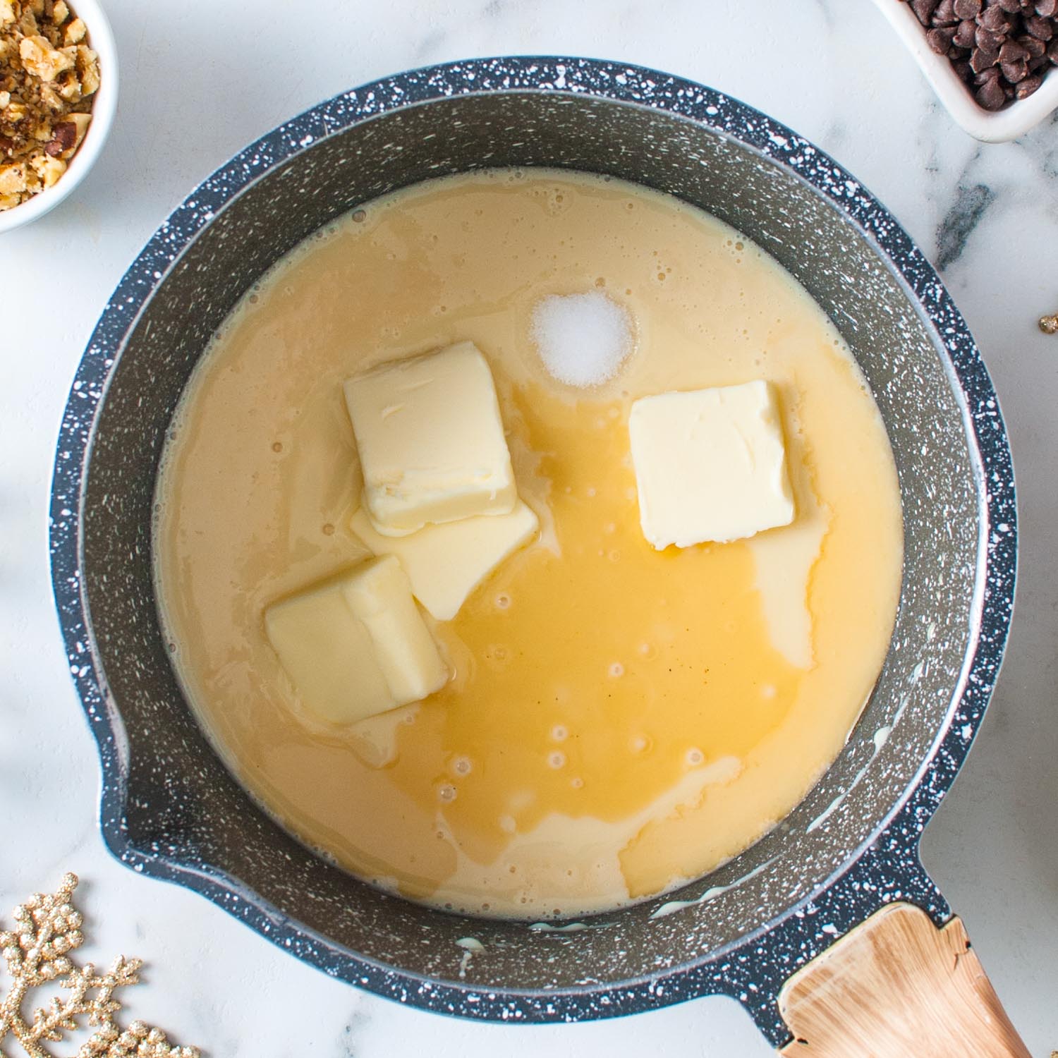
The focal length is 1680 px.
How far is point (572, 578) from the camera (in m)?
0.37
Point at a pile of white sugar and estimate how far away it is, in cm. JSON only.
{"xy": [582, 336], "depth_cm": 37.1}
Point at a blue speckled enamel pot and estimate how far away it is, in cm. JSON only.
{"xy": [917, 666], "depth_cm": 35.6}
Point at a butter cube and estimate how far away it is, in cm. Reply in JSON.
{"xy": [429, 441], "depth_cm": 36.0}
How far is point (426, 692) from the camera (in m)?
0.36
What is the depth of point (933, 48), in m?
0.35
